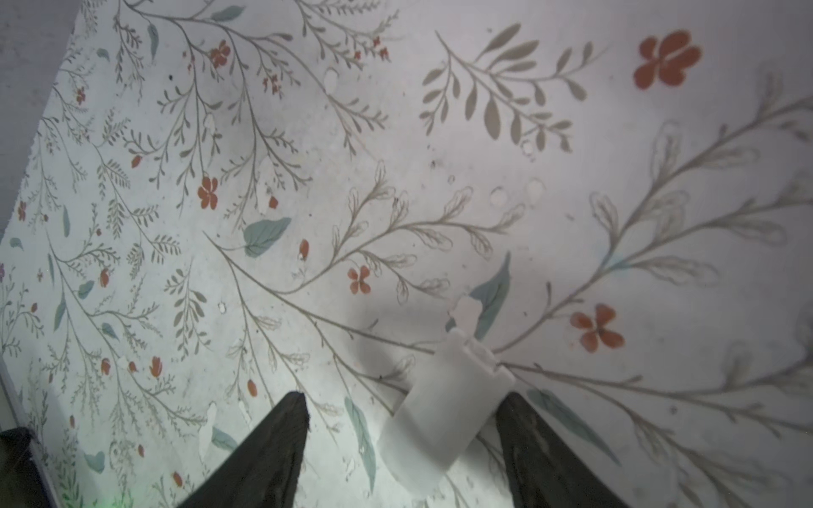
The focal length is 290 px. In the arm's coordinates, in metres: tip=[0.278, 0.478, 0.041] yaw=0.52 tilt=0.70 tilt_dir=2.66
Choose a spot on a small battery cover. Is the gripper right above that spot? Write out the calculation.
Small battery cover: pixel (443, 413)
Going straight down, the gripper lands at: (413, 395)
Offset right in the picture ≈ 0.012 m
Offset up in the picture ≈ -0.003 m
Picture right, in the arm's axes = (cos(yaw), sin(yaw)) = (cos(0.52), sin(0.52)) = (0.868, 0.497)
Picture up, in the arm's axes = (-sin(yaw), cos(yaw)) = (-0.497, 0.868)
Move = offset right · picture right + offset up · picture up = 0.012 · (0.868, 0.497) + (-0.003) · (-0.497, 0.868) = (0.012, 0.003) m
New position = tip + move = (0.278, 0.478) + (0.012, 0.003) = (0.290, 0.481) m
Distance to move = √(0.012² + 0.003²) = 0.012 m
Lined up (within 0.02 m)? 0.012 < 0.02, so yes
